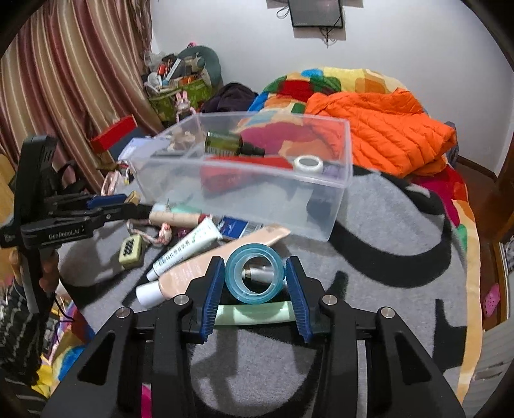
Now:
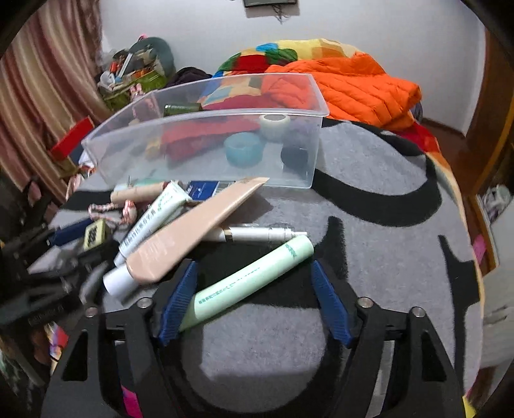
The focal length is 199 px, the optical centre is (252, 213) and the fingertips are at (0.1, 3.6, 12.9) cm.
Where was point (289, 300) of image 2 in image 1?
[286, 337]
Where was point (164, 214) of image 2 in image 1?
[196, 247]
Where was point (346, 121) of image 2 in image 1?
[375, 172]
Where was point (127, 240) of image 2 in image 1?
[161, 260]
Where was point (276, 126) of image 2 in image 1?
[308, 173]
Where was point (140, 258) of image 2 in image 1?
[171, 279]
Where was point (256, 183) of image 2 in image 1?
[279, 233]
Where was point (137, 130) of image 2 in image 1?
[179, 162]
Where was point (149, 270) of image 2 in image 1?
[177, 290]
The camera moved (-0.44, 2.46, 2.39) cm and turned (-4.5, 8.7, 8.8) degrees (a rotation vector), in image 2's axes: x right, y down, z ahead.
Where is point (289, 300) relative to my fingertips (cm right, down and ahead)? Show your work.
Match in image 1: (286, 337)
Lens distortion: too large to triangulate
Depth ≈ 10.9 cm
Right of the camera ≈ 2.2 cm
Down from the camera ≈ 5.2 cm
From the fingertips = (right, down, depth) - fingertips = (2.2, 5.2, 10.9) - (0.1, 3.6, 12.9) = (2.1, 1.6, -2.0) cm
Between the fingers? maybe
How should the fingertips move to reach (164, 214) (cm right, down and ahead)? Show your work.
Match in image 1: (196, 247)
Lens distortion: too large to triangulate
Depth ≈ 13.9 cm
Right of the camera ≈ -6.7 cm
Down from the camera ≈ 0.1 cm
From the fingertips = (right, down, depth) - fingertips = (-6.7, 0.1, 13.9) - (0.1, 3.6, 12.9) = (-6.8, -3.5, 1.0) cm
Between the fingers? no
